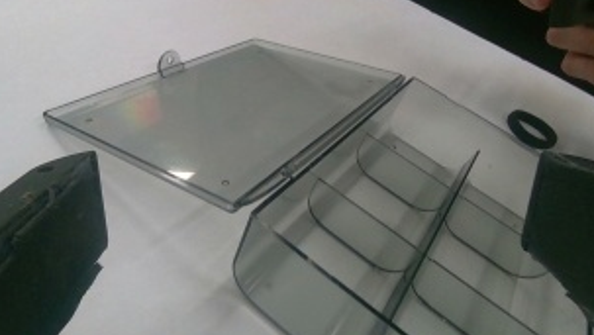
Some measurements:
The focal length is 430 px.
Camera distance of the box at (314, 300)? Close to 153 mm.
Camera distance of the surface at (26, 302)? Close to 62 mm.
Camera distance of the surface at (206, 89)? Close to 273 mm.
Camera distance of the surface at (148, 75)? Close to 264 mm.
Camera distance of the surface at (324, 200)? Close to 234 mm.
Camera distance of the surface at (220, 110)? Close to 261 mm.
